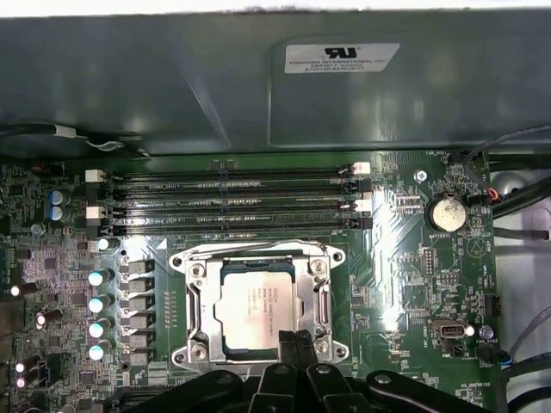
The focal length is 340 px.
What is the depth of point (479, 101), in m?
0.131
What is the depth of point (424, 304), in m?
0.202
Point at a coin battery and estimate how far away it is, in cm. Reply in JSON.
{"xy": [448, 211], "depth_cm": 19.9}
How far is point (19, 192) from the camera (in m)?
0.200
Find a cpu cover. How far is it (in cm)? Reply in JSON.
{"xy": [259, 252], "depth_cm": 19.8}
